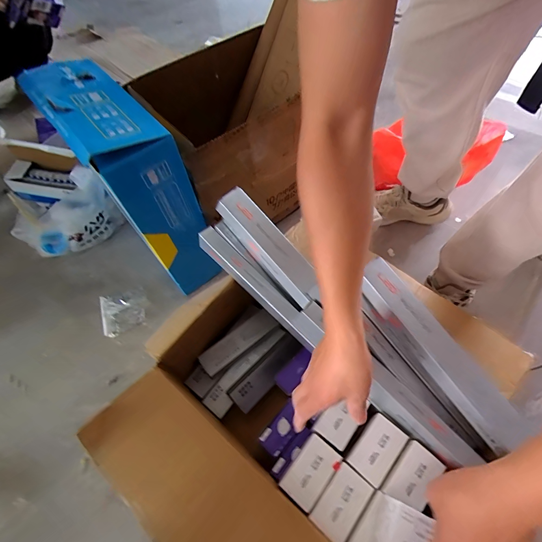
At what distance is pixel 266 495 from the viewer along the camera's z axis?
0.438 meters

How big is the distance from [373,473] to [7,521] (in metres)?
0.683

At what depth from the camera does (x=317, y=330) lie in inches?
20.77

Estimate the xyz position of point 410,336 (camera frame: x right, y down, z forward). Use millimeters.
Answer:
(211, 98, 461)

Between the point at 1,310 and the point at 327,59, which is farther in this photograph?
the point at 1,310

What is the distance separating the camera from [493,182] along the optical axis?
1.137 metres

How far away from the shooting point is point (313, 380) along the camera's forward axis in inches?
15.86

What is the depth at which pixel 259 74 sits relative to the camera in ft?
2.630

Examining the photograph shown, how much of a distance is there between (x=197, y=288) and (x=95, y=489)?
465 mm

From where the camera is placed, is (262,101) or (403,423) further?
(262,101)

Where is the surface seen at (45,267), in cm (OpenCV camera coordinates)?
(-65.7, -0.9, 89.1)

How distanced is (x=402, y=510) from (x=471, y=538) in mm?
108

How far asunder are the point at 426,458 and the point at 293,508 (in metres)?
0.210

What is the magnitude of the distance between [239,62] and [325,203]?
724 millimetres

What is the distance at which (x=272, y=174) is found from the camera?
750 mm

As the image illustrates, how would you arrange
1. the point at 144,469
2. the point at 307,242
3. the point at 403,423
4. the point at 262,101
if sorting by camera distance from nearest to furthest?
the point at 144,469, the point at 403,423, the point at 307,242, the point at 262,101

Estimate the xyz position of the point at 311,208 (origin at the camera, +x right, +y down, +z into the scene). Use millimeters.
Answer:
(45, -69, 339)

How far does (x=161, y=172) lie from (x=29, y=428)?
24.19 inches

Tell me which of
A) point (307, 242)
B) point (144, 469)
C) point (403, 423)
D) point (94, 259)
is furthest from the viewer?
point (94, 259)

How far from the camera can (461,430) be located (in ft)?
1.547

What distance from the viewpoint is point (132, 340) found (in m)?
0.752

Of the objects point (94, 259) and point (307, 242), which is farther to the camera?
point (94, 259)

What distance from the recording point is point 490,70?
20.83 inches
